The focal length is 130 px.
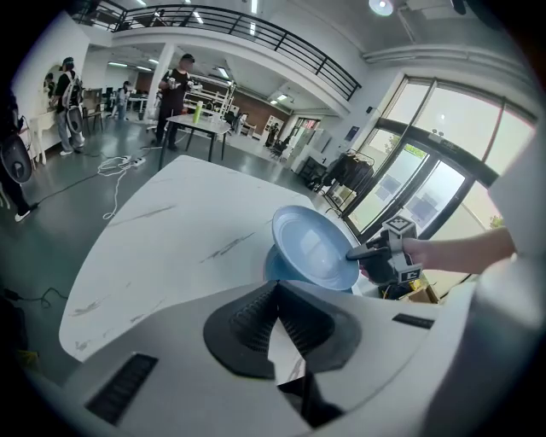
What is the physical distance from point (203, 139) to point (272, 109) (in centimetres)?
361.0

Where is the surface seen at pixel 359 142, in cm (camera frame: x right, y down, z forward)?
(221.7, -198.5, 274.3)

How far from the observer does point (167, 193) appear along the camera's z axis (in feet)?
0.98

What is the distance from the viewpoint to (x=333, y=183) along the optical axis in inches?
138.50

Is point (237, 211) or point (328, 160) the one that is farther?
point (328, 160)

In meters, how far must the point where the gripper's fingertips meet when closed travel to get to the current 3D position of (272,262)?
0.16

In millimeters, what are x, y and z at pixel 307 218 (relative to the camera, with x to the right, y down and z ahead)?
(88, 1, 340)

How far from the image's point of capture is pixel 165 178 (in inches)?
12.96

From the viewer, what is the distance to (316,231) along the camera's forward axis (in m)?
0.34

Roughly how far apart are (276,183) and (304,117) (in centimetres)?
451.6

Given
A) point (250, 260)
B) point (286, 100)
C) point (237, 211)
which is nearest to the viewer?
point (250, 260)

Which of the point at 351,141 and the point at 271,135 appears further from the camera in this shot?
the point at 271,135

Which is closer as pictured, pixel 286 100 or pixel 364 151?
pixel 364 151

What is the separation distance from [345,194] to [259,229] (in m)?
3.56

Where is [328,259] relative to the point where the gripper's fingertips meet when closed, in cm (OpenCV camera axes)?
(12.4, 5.0, 18.5)

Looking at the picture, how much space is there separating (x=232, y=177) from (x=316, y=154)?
3.91 metres

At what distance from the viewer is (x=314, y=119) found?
4.64 meters

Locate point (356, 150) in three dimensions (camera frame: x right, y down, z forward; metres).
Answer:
(2.170, -1.796, 2.891)

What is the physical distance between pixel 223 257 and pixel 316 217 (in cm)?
25.5

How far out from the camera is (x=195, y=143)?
250.7 cm

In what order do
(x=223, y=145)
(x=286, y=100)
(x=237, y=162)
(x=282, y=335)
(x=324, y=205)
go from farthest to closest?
(x=286, y=100) → (x=324, y=205) → (x=237, y=162) → (x=223, y=145) → (x=282, y=335)

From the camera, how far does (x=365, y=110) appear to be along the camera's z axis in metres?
2.44

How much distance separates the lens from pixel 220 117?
10.029 feet

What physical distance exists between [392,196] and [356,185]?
78.5 cm

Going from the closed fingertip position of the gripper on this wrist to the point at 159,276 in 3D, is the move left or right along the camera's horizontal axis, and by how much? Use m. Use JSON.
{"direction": "left", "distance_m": 0.204}

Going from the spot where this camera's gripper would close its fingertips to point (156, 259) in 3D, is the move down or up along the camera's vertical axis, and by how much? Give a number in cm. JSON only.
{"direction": "down", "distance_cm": 2.4}

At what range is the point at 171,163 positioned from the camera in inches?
15.73
